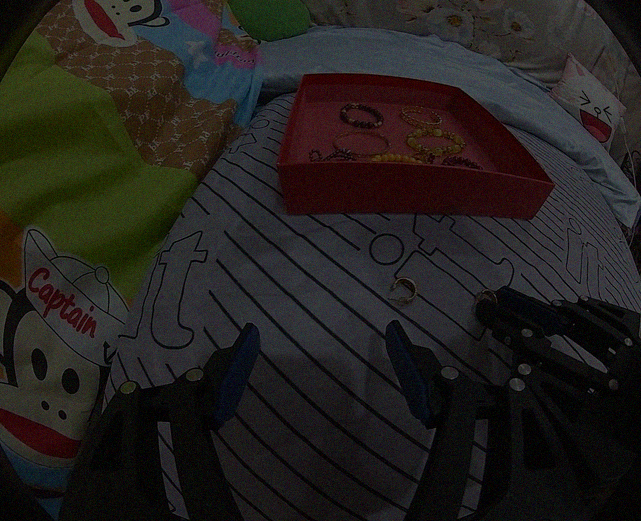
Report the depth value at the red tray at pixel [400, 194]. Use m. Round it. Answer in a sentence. The red tray at pixel [400, 194] has a depth from the camera of 0.17 m.
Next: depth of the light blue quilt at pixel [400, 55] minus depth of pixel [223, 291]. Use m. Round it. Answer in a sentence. Taking pixel [223, 291] as the reference, the light blue quilt at pixel [400, 55] is farther away by 0.26 m.
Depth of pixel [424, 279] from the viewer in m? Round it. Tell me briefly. The depth of pixel [424, 279] is 0.16 m.
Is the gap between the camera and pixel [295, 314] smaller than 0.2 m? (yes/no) Yes
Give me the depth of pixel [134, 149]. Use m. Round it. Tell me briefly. Looking through the camera, pixel [134, 149] is about 0.19 m away.
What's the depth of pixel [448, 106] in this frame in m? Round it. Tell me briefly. Pixel [448, 106] lies at roughly 0.30 m from the camera.
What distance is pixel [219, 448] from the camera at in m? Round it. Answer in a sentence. From the viewpoint of this photo, pixel [219, 448] is 0.10 m away.
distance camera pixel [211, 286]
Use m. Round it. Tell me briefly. The camera is separated from pixel [211, 286] by 0.16 m.
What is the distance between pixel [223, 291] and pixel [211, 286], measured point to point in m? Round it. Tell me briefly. From pixel [223, 291] to pixel [211, 286] it is 0.01 m.
